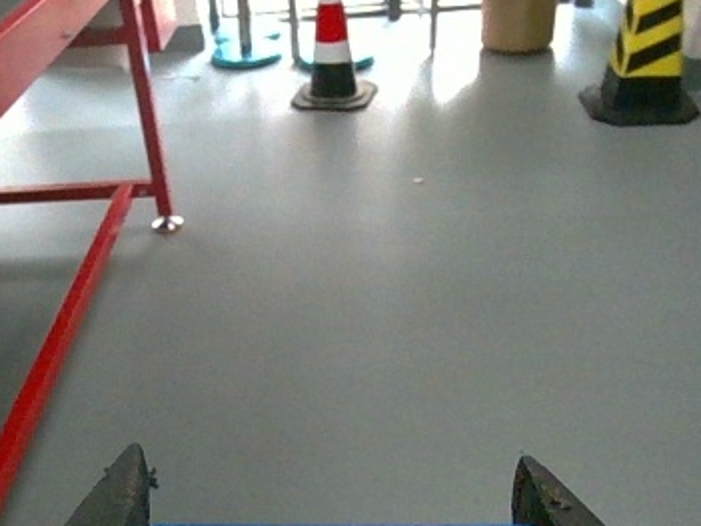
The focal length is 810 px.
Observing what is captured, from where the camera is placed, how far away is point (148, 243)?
2149mm

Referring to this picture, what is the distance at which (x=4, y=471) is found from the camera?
1.27 m

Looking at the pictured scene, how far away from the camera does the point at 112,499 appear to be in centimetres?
8.4

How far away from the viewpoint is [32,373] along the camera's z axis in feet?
4.85

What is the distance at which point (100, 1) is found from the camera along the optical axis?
1.63 m
